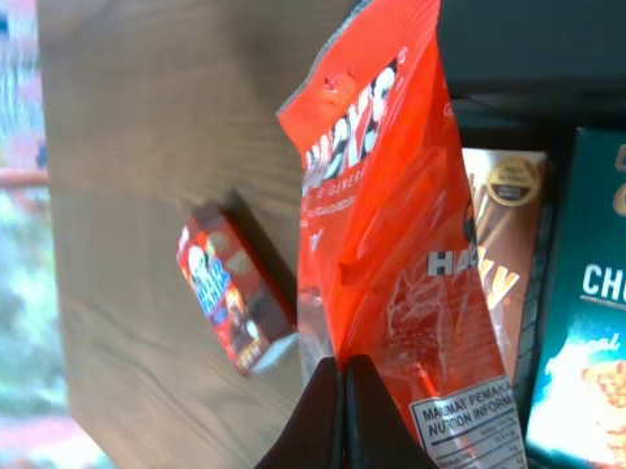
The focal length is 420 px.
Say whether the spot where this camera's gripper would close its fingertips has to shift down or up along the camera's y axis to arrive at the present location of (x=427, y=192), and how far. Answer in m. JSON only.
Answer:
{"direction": "up", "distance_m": 0.044}

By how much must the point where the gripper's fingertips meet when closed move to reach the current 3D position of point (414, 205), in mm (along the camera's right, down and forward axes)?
(18, -41, 3)

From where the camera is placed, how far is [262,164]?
374mm

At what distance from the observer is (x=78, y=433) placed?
1165 mm

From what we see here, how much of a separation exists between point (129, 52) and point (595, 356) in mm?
559

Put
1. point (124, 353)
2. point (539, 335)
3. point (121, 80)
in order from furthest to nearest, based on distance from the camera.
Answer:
1. point (124, 353)
2. point (121, 80)
3. point (539, 335)

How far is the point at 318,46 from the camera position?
0.316 meters

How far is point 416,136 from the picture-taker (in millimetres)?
96

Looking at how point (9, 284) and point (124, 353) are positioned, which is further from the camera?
point (9, 284)

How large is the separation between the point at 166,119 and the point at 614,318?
1.487ft

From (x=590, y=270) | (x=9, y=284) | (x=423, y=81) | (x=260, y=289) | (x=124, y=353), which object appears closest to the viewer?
(x=423, y=81)

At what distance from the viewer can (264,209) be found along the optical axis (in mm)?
379

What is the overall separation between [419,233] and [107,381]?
72.7 centimetres

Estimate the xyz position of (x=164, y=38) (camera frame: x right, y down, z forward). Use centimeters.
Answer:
(-15.9, -21.1, 46.2)

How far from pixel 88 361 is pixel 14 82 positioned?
61.6cm

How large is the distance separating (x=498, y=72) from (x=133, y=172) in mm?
490

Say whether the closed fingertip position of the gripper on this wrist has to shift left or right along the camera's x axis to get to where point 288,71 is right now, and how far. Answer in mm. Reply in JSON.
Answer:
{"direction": "left", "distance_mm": 25}

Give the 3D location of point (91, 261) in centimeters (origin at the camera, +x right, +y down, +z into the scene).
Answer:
(-34.3, 4.1, 67.8)

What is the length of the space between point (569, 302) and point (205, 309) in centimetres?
29.9

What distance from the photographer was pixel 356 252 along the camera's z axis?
0.094m

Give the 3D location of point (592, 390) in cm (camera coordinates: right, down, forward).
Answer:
(12.0, 6.7, 17.3)

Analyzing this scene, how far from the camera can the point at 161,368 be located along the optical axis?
555mm

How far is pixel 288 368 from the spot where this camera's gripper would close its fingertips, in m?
0.299

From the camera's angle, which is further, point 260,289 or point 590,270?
point 260,289

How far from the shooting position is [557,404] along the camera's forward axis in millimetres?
185

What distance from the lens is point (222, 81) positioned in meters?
0.401

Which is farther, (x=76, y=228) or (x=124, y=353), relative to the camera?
(x=76, y=228)
